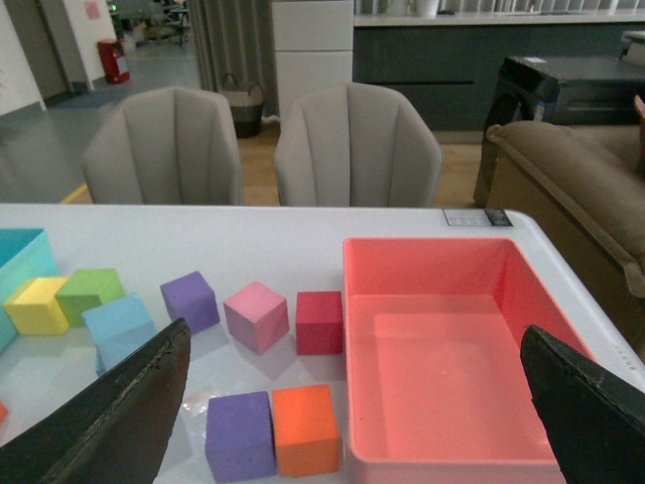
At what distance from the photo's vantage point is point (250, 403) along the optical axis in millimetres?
399

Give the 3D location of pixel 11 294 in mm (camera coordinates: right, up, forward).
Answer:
(-424, -66, 541)

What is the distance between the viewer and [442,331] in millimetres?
561

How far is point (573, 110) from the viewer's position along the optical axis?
1.576 meters

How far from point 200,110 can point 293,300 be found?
70.0 cm

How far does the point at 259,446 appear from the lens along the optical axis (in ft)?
1.206

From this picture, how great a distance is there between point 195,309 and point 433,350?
32.7 cm

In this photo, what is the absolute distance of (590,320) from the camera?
23.01 inches

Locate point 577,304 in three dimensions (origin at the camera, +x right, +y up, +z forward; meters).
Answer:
(0.393, -0.088, 0.613)

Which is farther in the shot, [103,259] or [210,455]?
[103,259]

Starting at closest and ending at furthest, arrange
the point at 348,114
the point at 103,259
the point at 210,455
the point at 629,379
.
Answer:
the point at 210,455
the point at 629,379
the point at 103,259
the point at 348,114

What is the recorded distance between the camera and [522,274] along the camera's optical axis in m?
0.530

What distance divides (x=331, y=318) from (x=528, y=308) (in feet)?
0.838

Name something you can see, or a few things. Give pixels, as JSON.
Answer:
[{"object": "pink tray", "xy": [443, 463]}]

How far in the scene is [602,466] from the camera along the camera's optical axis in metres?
0.075

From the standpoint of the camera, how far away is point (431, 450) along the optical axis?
1.358 feet

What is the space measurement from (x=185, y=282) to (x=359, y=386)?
28.0 centimetres

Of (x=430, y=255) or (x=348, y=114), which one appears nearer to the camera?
(x=430, y=255)
